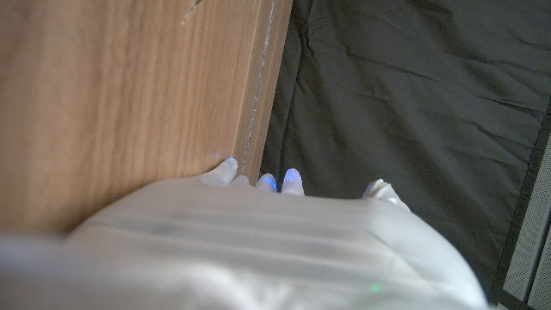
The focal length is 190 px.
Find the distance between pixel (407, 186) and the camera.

~566 millimetres.

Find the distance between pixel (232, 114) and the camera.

~194 millimetres.

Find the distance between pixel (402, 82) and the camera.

~544 millimetres.

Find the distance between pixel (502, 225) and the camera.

~579 millimetres.

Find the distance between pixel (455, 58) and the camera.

~541 millimetres.

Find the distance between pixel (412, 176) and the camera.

~564 millimetres.

